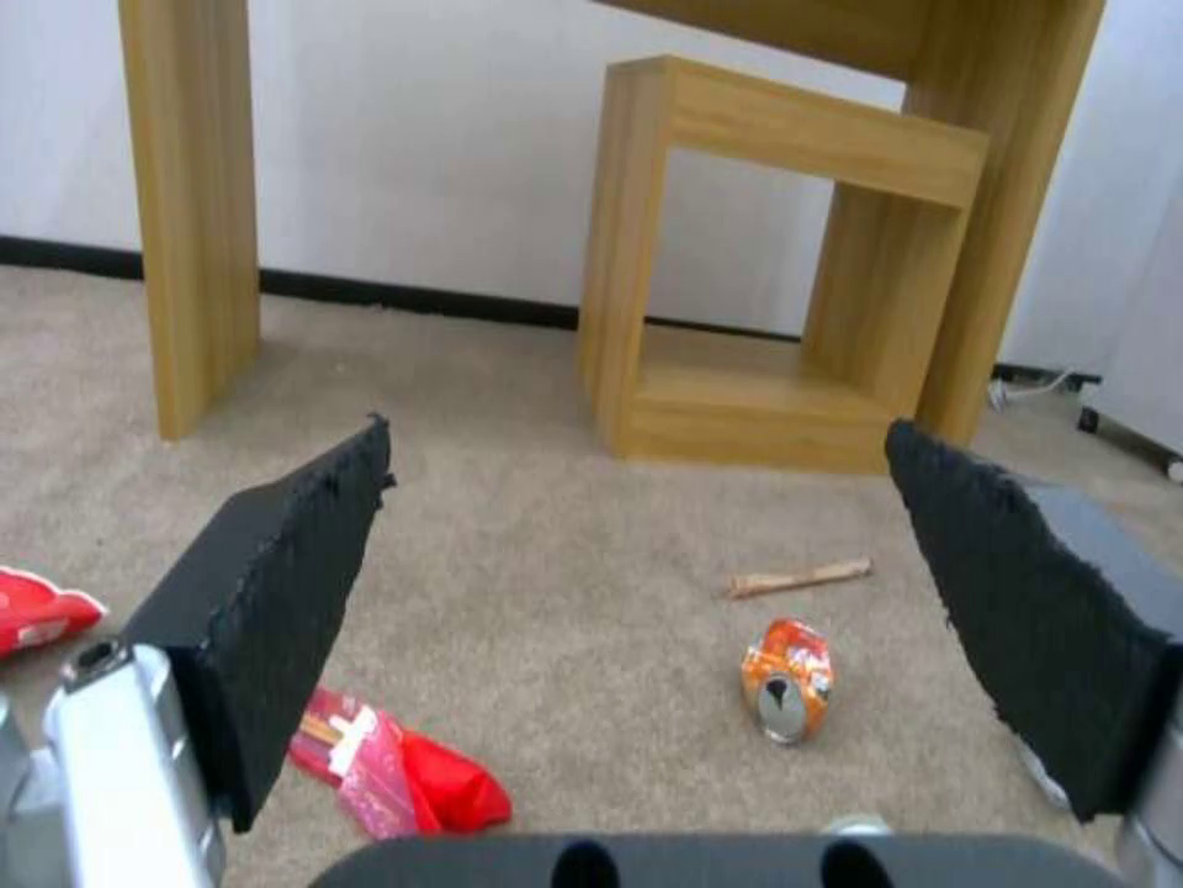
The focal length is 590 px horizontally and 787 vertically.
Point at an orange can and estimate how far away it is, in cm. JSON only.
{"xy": [786, 674], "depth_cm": 58.0}
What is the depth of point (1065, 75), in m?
0.933
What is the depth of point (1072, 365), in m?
1.938
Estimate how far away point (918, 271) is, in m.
1.083
